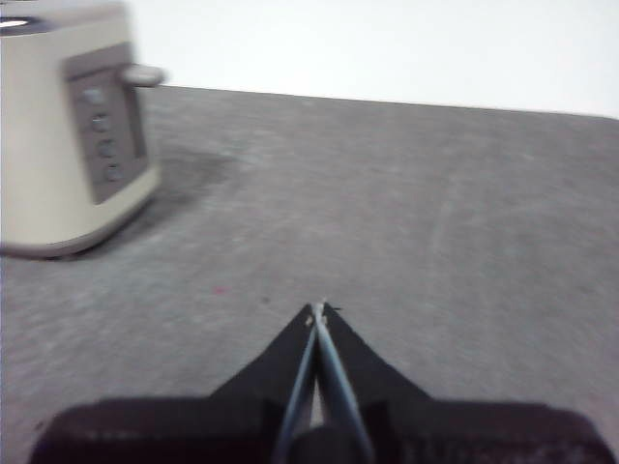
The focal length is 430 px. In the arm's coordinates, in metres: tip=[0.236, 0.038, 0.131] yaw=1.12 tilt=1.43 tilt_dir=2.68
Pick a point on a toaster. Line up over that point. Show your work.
Toaster: at (80, 169)
Going straight down, the gripper lands: below the image
Error right in the image ≈ -0.174 m
Error up in the image ≈ 0.213 m
Image right, in the arm's axes = (cos(yaw), sin(yaw)) = (cos(1.12), sin(1.12)) = (0.436, 0.900)
Image up, in the arm's axes = (-sin(yaw), cos(yaw)) = (-0.900, 0.436)
Move = error right × image right + error up × image up = -0.174 × (0.436, 0.900) + 0.213 × (-0.900, 0.436) = (-0.268, -0.064) m
New position = tip + move = (0.236, 0.038) + (-0.268, -0.064) = (-0.032, -0.026) m
Distance to move = √((-0.268)² + (-0.064)²) = 0.276 m
Lined up before moving (within 0.02 m)? 0.276 ≥ 0.02, so no
